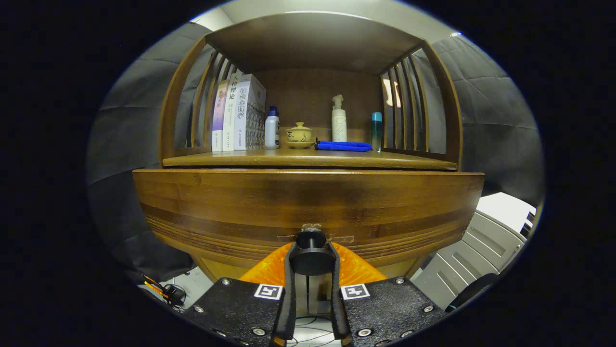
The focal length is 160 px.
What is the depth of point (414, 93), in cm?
28.2
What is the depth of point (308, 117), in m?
0.494
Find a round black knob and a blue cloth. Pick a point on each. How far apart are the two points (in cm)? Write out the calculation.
Round black knob: at (311, 259), depth: about 10.6 cm
Blue cloth: at (344, 145), depth: about 36.3 cm
Difference in the image plane: about 18.0 cm
Depth difference = 36.3 - 10.6 = 25.7 cm
Total distance = sqrt(difference in the image plane^2 + depth difference^2) = sqrt(18.0^2 + 25.7^2) = 31.4 cm
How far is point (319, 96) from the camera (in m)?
0.475
